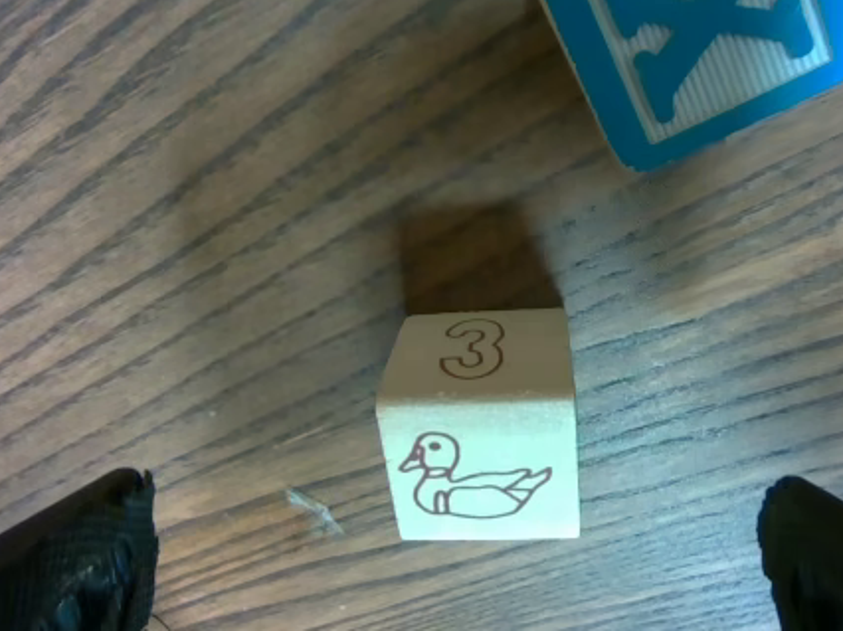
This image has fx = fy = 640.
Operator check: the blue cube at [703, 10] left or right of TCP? right
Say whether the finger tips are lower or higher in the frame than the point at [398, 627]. higher
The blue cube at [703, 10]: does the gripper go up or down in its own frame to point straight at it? up
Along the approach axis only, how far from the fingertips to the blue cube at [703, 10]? approx. 0.6cm
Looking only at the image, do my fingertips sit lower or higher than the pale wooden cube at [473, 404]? lower
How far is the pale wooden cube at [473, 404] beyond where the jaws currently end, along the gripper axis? approx. 0.7cm
